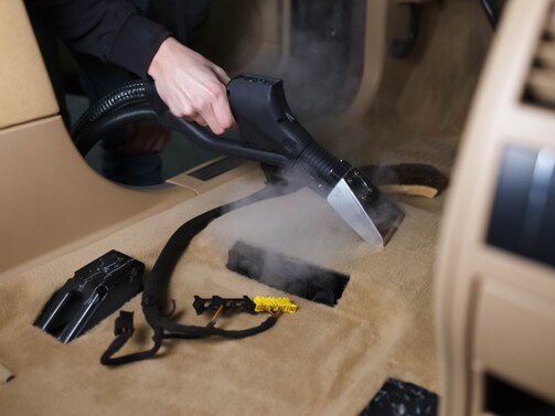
Based on this photo, what's the distance between the steam cleaner handle @ 278,127 and the black jacket cuff @ 137,44?
[a] 44 cm [b] 22 cm

[b] 22 cm

If you measured from the camera, would pixel 308,233 or pixel 371,130 be closer?
[a] pixel 371,130 [b] pixel 308,233

[b] pixel 308,233

how far away is the black jacket cuff from the camera in this shot
[a] 112 cm [b] 55 cm

[a] 112 cm

How far from the camera would you say the steam cleaner handle is?
[a] 74 cm [b] 107 cm

[b] 107 cm

Report the depth difference of pixel 299,25 with respect to pixel 199,257.
[a] 82 cm [b] 44 cm

[b] 44 cm

Determine the distance from pixel 371,130 to pixel 308,233.
[a] 22 cm [b] 43 cm

[b] 43 cm

Pixel 299,25 and pixel 199,257: distance?
[a] 99 cm [b] 59 cm [c] 168 cm [d] 35 cm

[b] 59 cm

